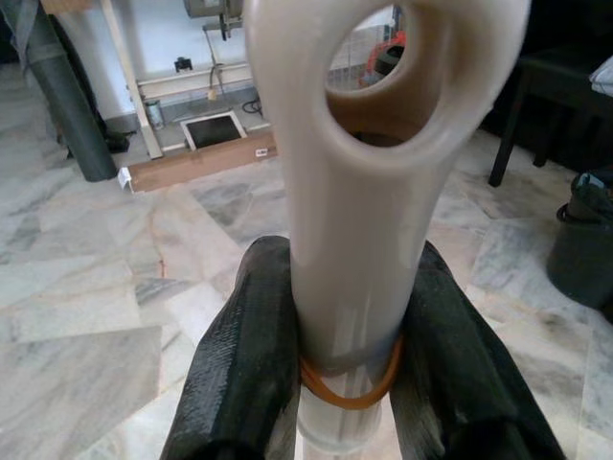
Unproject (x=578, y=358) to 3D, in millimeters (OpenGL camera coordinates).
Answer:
(618, -301, -894)

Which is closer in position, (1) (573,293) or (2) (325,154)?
(2) (325,154)

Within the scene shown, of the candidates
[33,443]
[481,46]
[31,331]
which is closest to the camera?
[481,46]

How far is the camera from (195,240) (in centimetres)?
125.5

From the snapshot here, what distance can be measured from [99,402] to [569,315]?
1.138 metres

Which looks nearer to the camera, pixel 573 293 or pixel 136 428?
pixel 136 428

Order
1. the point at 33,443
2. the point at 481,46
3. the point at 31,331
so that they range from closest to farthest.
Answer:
1. the point at 481,46
2. the point at 33,443
3. the point at 31,331

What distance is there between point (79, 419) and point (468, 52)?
1.029 meters

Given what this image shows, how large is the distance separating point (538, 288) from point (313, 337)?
1.174 meters

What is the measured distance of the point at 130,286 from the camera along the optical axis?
1110mm

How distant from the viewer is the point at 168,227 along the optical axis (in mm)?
1308

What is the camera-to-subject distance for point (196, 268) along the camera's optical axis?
3.792 feet

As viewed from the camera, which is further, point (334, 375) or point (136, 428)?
point (136, 428)

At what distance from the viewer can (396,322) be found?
0.066m

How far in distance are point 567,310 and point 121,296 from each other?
1.187 meters

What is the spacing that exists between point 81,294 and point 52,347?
167mm

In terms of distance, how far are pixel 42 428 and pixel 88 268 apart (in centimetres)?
47.1

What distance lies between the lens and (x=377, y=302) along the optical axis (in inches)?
2.39

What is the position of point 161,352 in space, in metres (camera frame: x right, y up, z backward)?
(-0.361, -0.301, -0.946)

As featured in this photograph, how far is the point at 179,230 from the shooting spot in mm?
1293

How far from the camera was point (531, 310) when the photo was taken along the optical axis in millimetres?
1001

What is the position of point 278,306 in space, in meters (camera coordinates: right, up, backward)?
(-0.005, -0.013, -0.068)

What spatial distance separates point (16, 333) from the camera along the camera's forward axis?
1.001 metres
